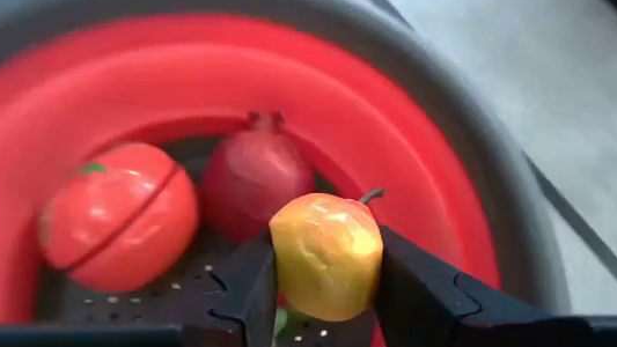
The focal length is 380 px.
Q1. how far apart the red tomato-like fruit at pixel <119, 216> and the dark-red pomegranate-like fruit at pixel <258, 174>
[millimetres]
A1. ~49 mm

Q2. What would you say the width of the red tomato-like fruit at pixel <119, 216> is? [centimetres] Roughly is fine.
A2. roughly 5 cm

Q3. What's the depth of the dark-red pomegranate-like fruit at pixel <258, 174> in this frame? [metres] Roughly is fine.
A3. It's about 0.14 m away.

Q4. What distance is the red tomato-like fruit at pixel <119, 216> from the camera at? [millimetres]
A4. 123 mm or so.

